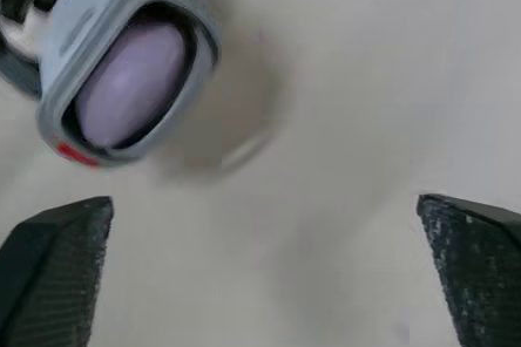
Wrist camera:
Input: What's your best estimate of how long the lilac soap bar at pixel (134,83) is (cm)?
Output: 4.7 centimetres
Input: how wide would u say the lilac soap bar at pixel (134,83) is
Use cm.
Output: 2.5 centimetres
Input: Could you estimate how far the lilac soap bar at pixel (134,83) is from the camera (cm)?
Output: 14.6 centimetres
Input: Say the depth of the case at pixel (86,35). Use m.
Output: 0.142 metres
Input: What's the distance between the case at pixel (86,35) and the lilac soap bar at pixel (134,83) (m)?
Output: 0.021 metres
